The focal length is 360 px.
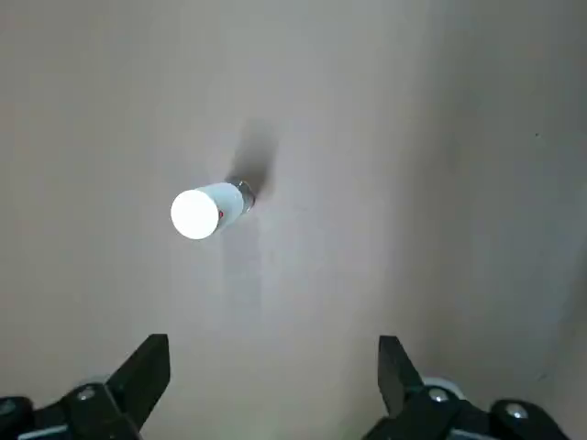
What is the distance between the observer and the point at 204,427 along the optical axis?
686 millimetres

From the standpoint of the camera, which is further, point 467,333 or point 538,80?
point 467,333

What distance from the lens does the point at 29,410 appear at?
0.316 feet

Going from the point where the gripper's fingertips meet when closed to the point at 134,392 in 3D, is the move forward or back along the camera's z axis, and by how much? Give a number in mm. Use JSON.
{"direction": "back", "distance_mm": 44}

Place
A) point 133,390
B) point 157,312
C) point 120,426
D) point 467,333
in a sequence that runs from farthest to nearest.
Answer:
point 157,312
point 467,333
point 133,390
point 120,426

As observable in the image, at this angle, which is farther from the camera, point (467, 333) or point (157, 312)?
point (157, 312)

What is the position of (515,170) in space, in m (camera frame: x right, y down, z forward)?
(0.333, -0.082, 0.535)

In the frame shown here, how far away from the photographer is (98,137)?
0.602 meters

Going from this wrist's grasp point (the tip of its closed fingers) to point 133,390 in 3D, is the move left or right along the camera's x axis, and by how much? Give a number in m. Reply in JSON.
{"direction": "left", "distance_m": 0.043}

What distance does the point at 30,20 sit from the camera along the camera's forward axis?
0.577 m

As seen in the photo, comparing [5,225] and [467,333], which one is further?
[5,225]

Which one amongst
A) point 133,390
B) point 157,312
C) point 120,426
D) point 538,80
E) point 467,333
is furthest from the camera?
point 157,312

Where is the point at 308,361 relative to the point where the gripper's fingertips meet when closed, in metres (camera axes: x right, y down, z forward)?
(0.033, 0.193, 0.478)

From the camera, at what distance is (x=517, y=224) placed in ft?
1.801

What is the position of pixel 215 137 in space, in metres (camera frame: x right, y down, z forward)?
(-0.129, -0.144, 0.579)

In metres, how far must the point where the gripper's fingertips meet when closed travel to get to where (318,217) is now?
0.436

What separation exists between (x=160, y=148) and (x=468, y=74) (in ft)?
1.617

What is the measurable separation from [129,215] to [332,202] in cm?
35.4

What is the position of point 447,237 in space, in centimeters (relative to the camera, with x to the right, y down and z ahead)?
(24.3, 2.0, 56.6)

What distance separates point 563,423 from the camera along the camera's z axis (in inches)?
23.59

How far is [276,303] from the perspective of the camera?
0.621 metres

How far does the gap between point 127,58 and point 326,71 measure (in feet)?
1.060

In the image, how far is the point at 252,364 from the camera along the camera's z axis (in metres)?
0.648

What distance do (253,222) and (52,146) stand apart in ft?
1.236

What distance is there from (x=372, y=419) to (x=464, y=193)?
1.406 feet

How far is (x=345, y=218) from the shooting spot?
579 millimetres

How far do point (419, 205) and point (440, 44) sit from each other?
23.9 centimetres
